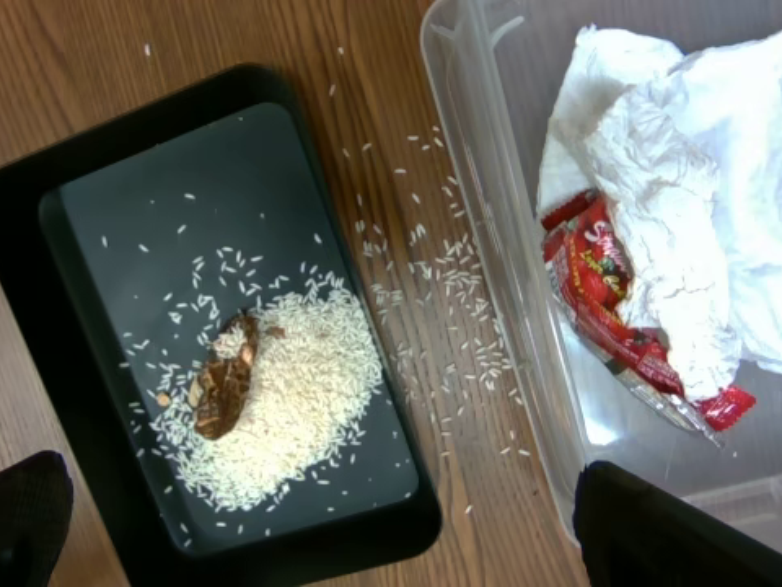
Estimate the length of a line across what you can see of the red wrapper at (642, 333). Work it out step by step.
Real size ≈ 13.0 cm
Opposite edges: (552, 213), (715, 431)
Apparent size = √((715 - 552)² + (431 - 213)²) = 272 px
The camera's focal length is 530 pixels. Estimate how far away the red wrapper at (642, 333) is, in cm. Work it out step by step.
Depth = focal length · real size / apparent size = 530 · 13.0 / 272 = 25.3 cm
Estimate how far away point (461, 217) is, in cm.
29.5
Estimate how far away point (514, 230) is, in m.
0.277
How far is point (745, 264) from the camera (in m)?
0.268
